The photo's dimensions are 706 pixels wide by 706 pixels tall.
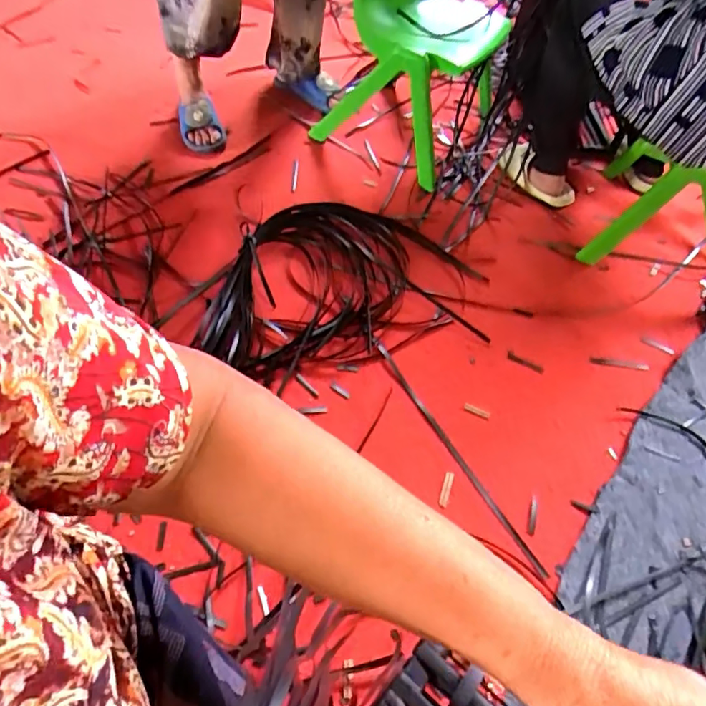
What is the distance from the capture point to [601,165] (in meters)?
1.306

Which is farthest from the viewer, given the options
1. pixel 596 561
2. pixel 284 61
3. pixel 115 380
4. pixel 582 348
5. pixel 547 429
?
pixel 284 61

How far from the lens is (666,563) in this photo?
76.7cm

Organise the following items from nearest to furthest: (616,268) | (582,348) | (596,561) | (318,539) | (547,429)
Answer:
(318,539) → (596,561) → (547,429) → (582,348) → (616,268)

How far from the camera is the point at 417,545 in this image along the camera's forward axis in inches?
10.19

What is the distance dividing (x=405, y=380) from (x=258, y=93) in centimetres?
96.2

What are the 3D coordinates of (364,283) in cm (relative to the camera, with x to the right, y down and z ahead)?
(2.3, -13.5, 102.6)

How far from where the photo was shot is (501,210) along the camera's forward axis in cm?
119.1

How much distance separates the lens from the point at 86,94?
4.177 ft

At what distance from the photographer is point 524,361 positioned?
0.957 meters

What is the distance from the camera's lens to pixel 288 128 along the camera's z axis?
4.122ft

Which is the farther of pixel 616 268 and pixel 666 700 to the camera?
pixel 616 268

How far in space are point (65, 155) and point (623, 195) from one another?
1.319 meters

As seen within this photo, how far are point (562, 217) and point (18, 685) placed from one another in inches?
48.49

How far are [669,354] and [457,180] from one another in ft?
1.955

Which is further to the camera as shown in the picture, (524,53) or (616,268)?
(524,53)

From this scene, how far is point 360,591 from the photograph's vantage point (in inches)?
10.50

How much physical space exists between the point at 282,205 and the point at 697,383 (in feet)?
2.867

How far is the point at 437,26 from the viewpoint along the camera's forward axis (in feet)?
3.986

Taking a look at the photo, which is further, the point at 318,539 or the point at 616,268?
the point at 616,268

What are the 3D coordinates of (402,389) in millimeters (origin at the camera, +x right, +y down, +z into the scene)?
(85, 63, 905)

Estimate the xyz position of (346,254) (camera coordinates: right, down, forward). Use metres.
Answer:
(-0.013, -0.195, 1.051)

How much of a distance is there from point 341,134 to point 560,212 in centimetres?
54.3
